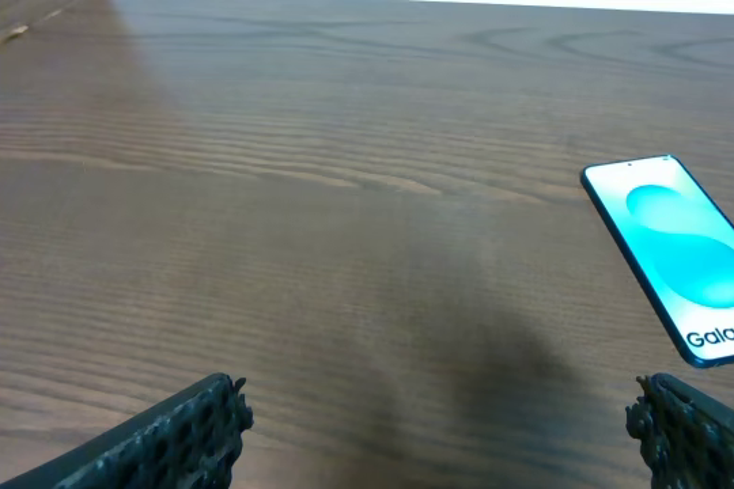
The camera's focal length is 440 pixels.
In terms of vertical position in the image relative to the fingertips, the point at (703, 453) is further down.
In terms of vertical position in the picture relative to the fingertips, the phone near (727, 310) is further up.
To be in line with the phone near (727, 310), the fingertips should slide 161 mm to the right.
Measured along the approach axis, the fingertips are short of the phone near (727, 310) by 129 mm.
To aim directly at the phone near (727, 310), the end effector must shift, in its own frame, down.
